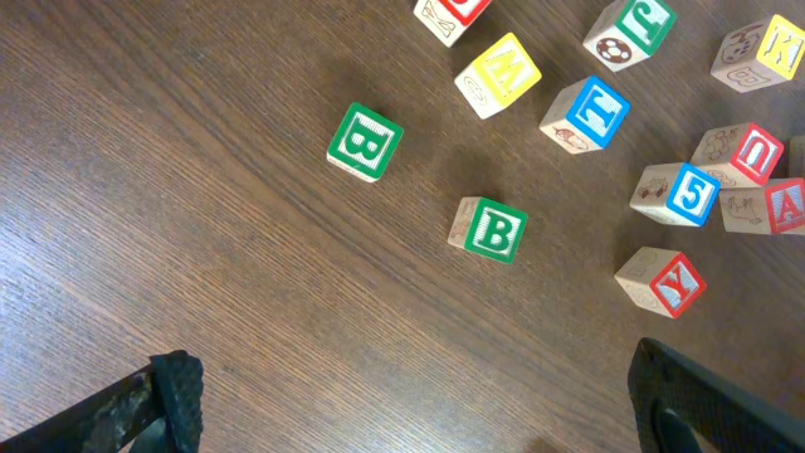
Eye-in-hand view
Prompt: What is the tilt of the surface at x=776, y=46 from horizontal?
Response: approx. 1°

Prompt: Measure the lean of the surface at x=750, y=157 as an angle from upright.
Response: approx. 90°

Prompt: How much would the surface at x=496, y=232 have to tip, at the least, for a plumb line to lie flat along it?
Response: approx. 90°

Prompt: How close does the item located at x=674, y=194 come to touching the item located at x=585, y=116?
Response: approx. 4.4 cm

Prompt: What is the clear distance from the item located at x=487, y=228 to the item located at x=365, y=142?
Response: approx. 4.9 cm

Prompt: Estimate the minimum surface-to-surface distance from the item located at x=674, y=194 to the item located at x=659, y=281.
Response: approx. 1.5 cm

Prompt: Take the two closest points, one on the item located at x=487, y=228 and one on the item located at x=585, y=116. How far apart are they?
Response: approx. 5.3 cm

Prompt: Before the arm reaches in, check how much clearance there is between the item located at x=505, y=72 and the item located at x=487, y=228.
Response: approx. 4.6 cm

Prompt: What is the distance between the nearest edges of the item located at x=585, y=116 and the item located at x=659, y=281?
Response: approx. 7.6 cm

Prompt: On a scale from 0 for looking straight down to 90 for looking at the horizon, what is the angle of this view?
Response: approx. 10°

